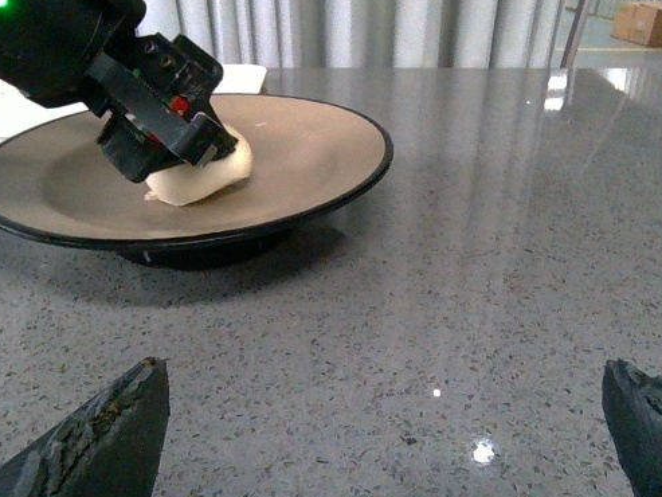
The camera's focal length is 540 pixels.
depth reading for the surface at (79,341)	0.229 meters
farther object (the surface at (259,380) | the surface at (579,469))	the surface at (259,380)
depth reading for the surface at (35,333)	0.233 meters
camera range to the surface at (657,126)	0.513 meters
depth reading for the surface at (210,239)	0.220 meters
distance from camera to the surface at (71,231)	0.229 meters
estimated 3D distance, the surface at (657,126) to the surface at (71,231)	0.524 meters
